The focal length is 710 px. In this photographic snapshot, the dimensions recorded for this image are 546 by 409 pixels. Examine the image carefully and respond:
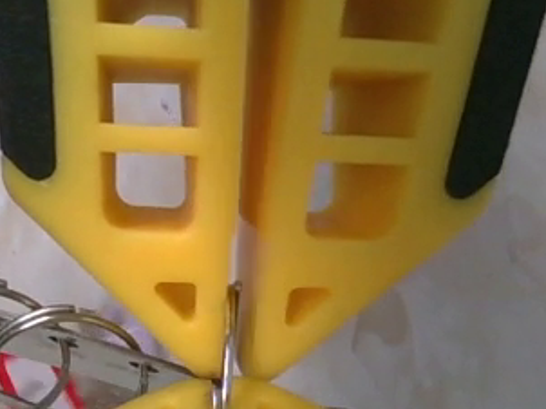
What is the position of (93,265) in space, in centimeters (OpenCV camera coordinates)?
(-2.1, 0.7, 8.2)

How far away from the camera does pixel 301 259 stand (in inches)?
3.37

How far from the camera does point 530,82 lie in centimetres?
39.2

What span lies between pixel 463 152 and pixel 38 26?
4.9 cm

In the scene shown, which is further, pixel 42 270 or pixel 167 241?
pixel 42 270

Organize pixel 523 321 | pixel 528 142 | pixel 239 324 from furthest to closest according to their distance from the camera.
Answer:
pixel 528 142
pixel 523 321
pixel 239 324

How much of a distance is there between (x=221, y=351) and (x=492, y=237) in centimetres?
28.1

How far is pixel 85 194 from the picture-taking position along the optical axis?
0.256 feet

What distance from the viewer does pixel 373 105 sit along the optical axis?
0.087m

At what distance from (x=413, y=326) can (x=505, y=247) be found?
0.067 metres

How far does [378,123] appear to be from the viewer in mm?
86

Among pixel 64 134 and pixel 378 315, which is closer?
pixel 64 134

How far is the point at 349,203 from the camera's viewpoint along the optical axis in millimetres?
92

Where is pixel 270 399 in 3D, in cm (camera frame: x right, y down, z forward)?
(0.0, 2.3, 8.5)

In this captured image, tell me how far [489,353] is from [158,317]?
268mm

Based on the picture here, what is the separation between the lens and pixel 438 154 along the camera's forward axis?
0.269 ft

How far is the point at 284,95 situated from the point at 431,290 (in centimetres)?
26.4

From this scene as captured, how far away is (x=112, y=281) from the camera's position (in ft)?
0.273

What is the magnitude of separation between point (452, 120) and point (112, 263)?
0.042 meters

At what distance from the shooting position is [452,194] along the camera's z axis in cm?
8.4

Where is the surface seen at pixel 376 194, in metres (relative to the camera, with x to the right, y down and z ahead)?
(0.012, -0.001, 0.088)

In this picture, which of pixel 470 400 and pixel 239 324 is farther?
pixel 470 400

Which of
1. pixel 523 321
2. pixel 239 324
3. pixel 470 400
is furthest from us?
pixel 523 321
